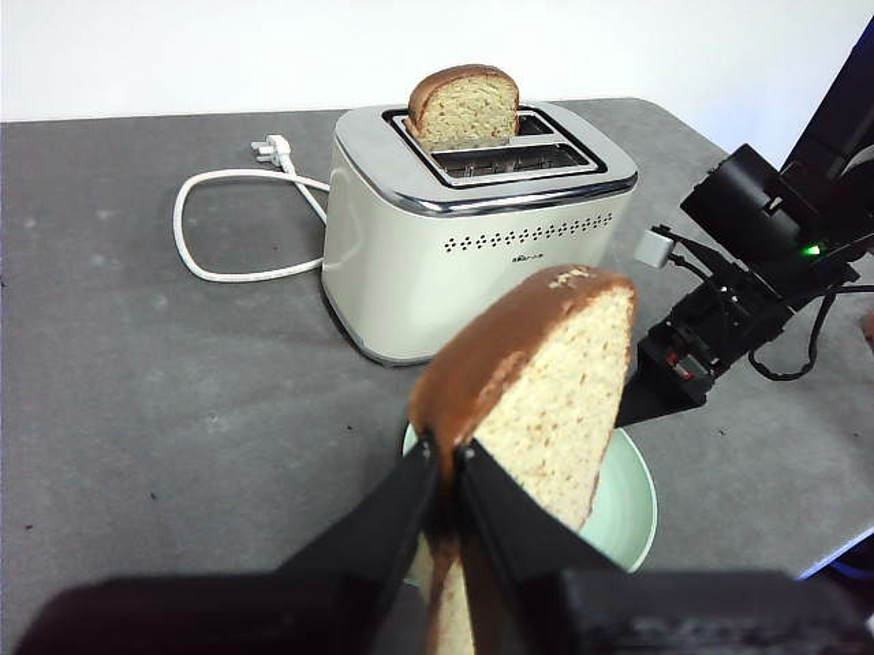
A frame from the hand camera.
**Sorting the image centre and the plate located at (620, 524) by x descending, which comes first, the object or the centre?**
the object

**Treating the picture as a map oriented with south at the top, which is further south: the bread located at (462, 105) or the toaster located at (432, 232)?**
the bread

